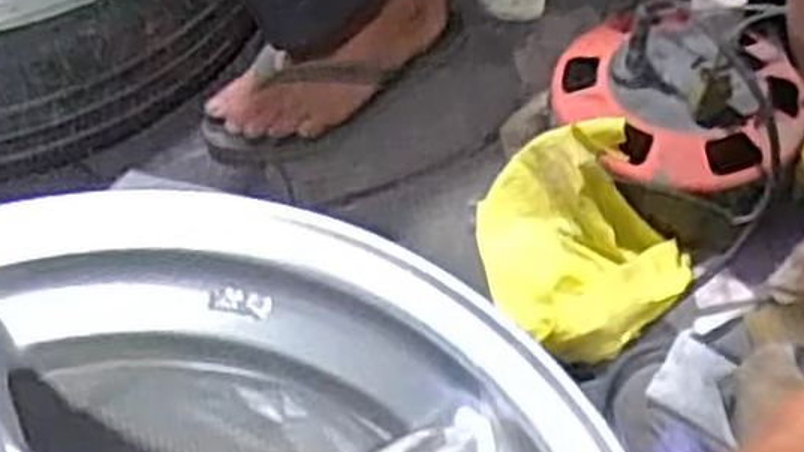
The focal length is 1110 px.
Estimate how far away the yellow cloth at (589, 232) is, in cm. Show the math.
Edges: (526, 144), (623, 348)
True size ≈ 16.7 cm
Apparent size = sqrt((623 - 526)^2 + (348 - 144)^2) = 226 px
Distance = focal length * true size / apparent size = 1110 * 16.7 / 226 = 82.0 cm
